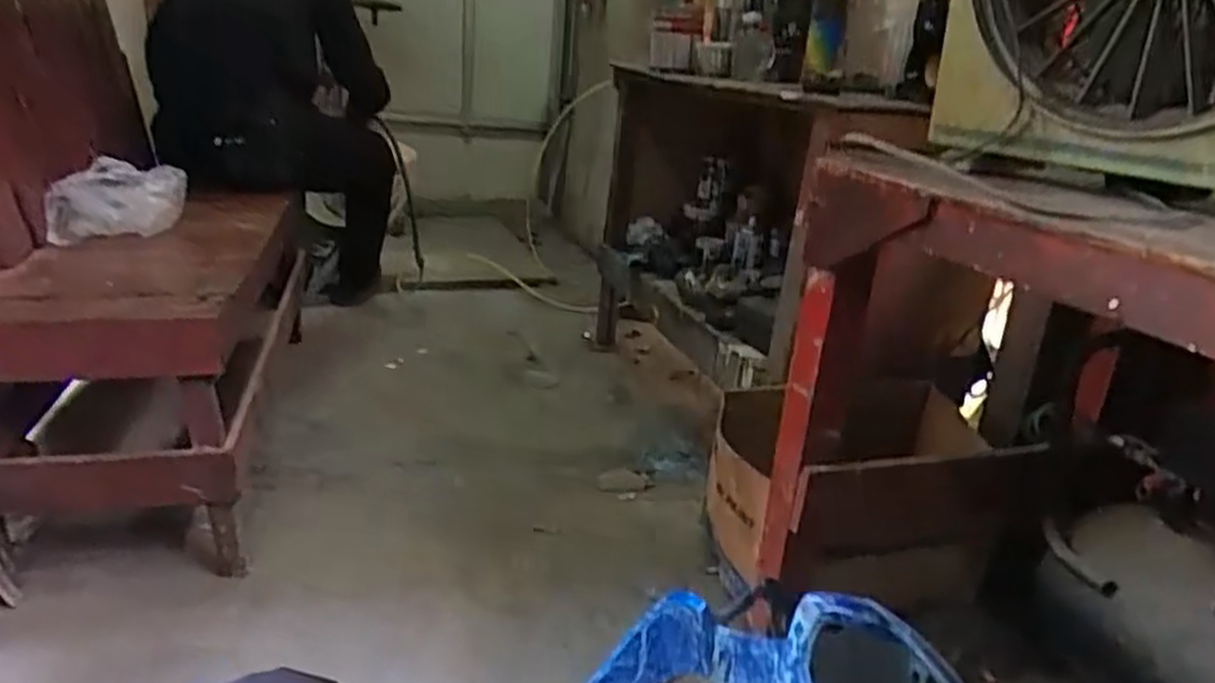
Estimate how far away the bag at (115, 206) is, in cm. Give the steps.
Opposite edges: (43, 204), (187, 188)
Physical size ≈ 23.8 cm
Size in pixels = √((187 - 43)² + (204 - 188)²) = 145 px
Focal length ≈ 810 px
Depth = focal length · physical size / size in pixels = 810 · 23.8 / 145 = 133.0 cm
